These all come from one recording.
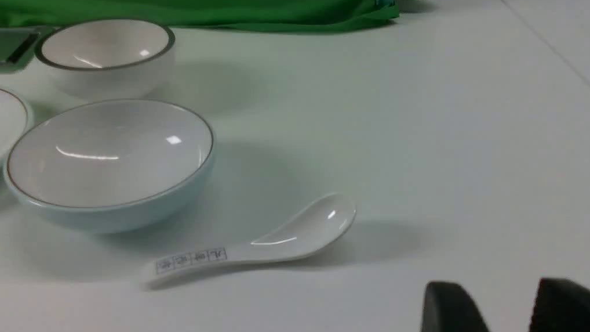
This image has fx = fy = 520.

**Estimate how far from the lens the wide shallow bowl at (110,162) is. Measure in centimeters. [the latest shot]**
Around 40.6cm.

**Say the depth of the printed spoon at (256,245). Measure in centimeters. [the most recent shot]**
The camera is 32.1cm from the printed spoon at (256,245).

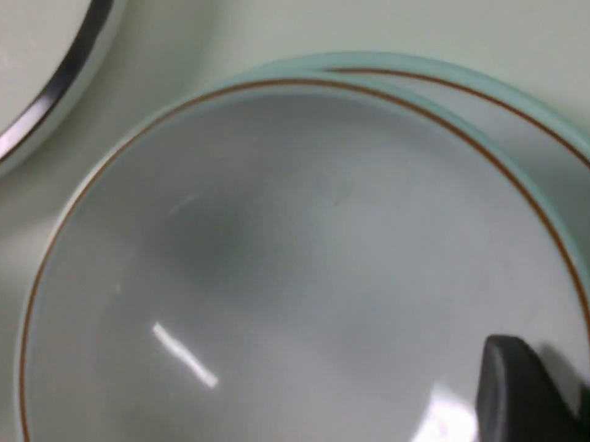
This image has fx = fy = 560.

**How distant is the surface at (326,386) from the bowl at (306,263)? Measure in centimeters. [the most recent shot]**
I get 3.6cm.

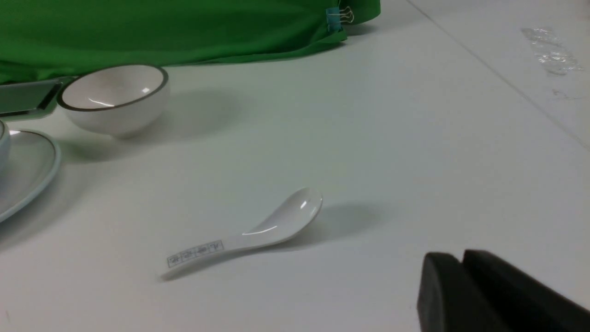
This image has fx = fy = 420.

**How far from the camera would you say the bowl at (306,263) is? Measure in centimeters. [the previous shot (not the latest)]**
About 16.0cm.

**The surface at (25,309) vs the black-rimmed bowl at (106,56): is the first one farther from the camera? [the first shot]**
No.

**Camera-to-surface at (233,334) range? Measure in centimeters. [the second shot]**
Close to 16.9cm.

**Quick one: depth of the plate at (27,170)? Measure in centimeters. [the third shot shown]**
Close to 40.9cm.

